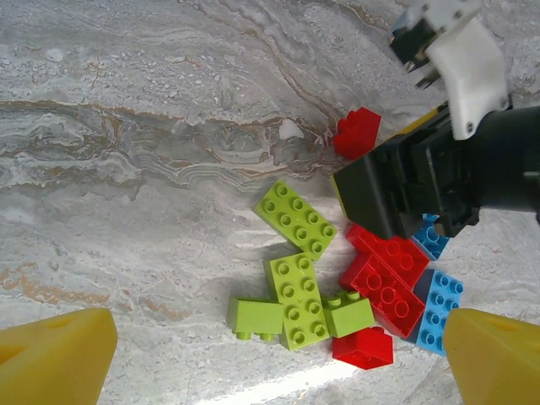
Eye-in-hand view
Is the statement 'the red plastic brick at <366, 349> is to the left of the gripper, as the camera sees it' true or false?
false
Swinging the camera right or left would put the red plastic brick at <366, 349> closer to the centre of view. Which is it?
right
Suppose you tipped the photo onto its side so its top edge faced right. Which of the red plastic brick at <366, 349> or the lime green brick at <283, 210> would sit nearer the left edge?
the red plastic brick
